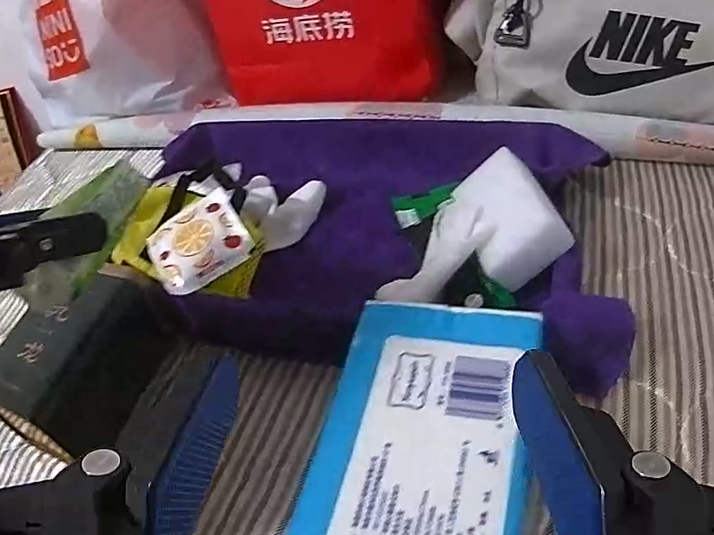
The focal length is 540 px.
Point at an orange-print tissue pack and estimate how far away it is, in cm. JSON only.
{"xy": [196, 247], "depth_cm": 33.2}
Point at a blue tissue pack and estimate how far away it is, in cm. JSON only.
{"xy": [418, 472], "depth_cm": 19.0}
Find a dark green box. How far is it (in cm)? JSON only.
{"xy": [79, 359], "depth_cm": 25.9}
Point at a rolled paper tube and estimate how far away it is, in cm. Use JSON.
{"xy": [713, 142], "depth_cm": 37.1}
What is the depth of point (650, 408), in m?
0.25
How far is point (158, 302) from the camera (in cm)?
31.5
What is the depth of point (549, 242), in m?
0.29
